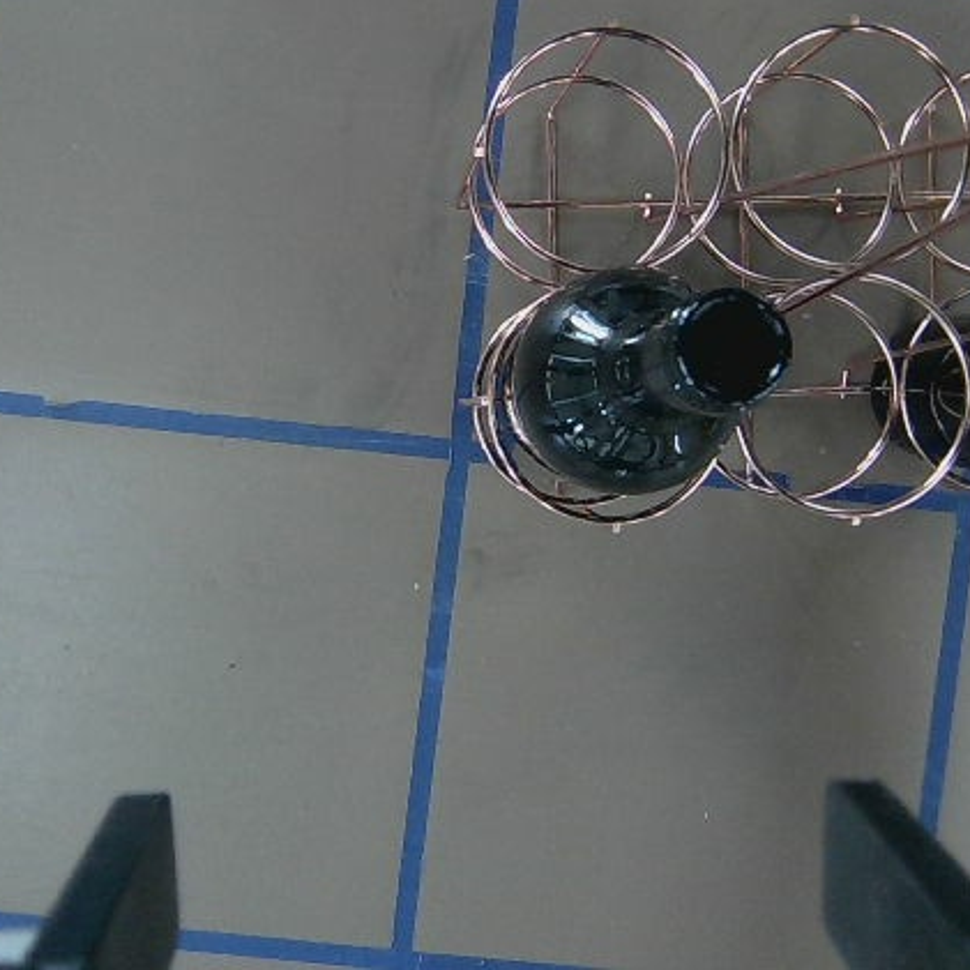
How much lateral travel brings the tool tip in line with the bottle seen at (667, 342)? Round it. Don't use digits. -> Right four centimetres.
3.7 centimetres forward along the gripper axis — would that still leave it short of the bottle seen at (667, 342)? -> Yes.
